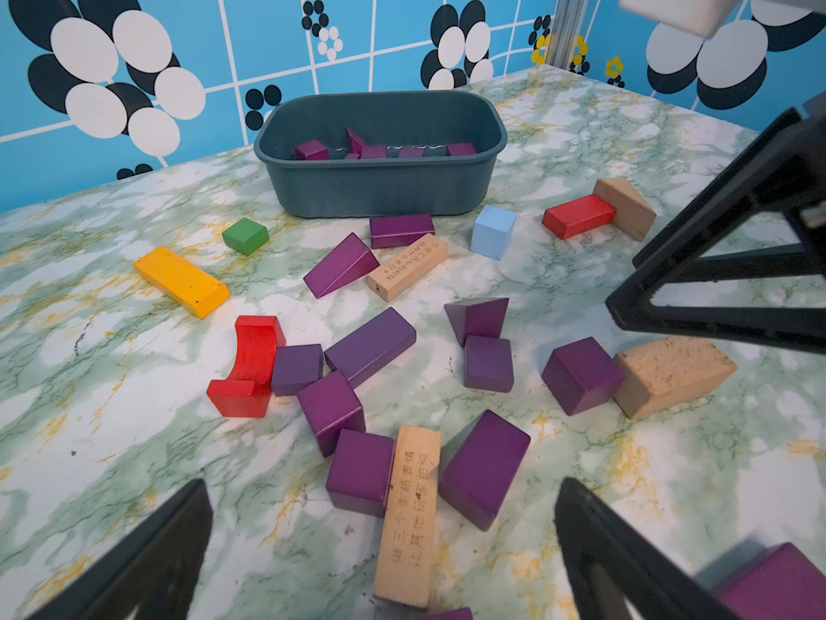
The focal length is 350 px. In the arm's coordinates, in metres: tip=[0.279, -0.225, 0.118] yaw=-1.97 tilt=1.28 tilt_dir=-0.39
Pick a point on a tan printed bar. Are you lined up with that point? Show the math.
Tan printed bar: at (407, 515)
Spot straight below the gripper: (383, 576)
Error right in the image ≈ 0.012 m
Error up in the image ≈ 0.023 m
Image right, in the arm's axes = (cos(yaw), sin(yaw)) = (cos(-1.97), sin(-1.97)) = (-0.389, -0.921)
Image up, in the arm's axes = (-sin(yaw), cos(yaw)) = (0.921, -0.389)
Move = error right × image right + error up × image up = 0.012 × (-0.389, -0.921) + 0.023 × (0.921, -0.389) = (0.017, -0.020) m
Target = tip + move = (0.279, -0.225) + (0.017, -0.020) = (0.296, -0.245) m
Distance to move = √(0.017² + (-0.020)²) = 0.026 m
Lined up (within 0.02 m)? 0.026 ≥ 0.02, so no
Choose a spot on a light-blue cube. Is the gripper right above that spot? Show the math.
Light-blue cube: at (493, 232)
Spot straight below the gripper: (383, 576)
Error right in the image ≈ 0.100 m
Error up in the image ≈ 0.221 m
Image right, in the arm's axes = (cos(yaw), sin(yaw)) = (cos(-1.97), sin(-1.97)) = (-0.389, -0.921)
Image up, in the arm's axes = (-sin(yaw), cos(yaw)) = (0.921, -0.389)
Move = error right × image right + error up × image up = 0.100 × (-0.389, -0.921) + 0.221 × (0.921, -0.389) = (0.165, -0.178) m
Target = tip + move = (0.279, -0.225) + (0.165, -0.178) = (0.444, -0.403) m
Distance to move = √(0.165² + (-0.178)²) = 0.243 m
Lined up (within 0.02 m)? 0.243 ≥ 0.02, so no
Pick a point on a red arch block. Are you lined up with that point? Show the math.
Red arch block: at (251, 360)
Spot straight below the gripper: (383, 576)
Error right in the image ≈ -0.089 m
Error up in the image ≈ 0.115 m
Image right, in the arm's axes = (cos(yaw), sin(yaw)) = (cos(-1.97), sin(-1.97)) = (-0.389, -0.921)
Image up, in the arm's axes = (-sin(yaw), cos(yaw)) = (0.921, -0.389)
Move = error right × image right + error up × image up = -0.089 × (-0.389, -0.921) + 0.115 × (0.921, -0.389) = (0.141, 0.037) m
Target = tip + move = (0.279, -0.225) + (0.141, 0.037) = (0.420, -0.188) m
Distance to move = √(0.141² + 0.037²) = 0.146 m
Lined up (within 0.02 m)? 0.146 ≥ 0.02, so no
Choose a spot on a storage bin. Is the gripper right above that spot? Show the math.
Storage bin: at (378, 187)
Spot straight below the gripper: (383, 576)
Error right in the image ≈ 0.002 m
Error up in the image ≈ 0.268 m
Image right, in the arm's axes = (cos(yaw), sin(yaw)) = (cos(-1.97), sin(-1.97)) = (-0.389, -0.921)
Image up, in the arm's axes = (-sin(yaw), cos(yaw)) = (0.921, -0.389)
Move = error right × image right + error up × image up = 0.002 × (-0.389, -0.921) + 0.268 × (0.921, -0.389) = (0.246, -0.106) m
Target = tip + move = (0.279, -0.225) + (0.246, -0.106) = (0.525, -0.331) m
Distance to move = √(0.246² + (-0.106)²) = 0.268 m
Lined up (within 0.02 m)? 0.268 ≥ 0.02, so no
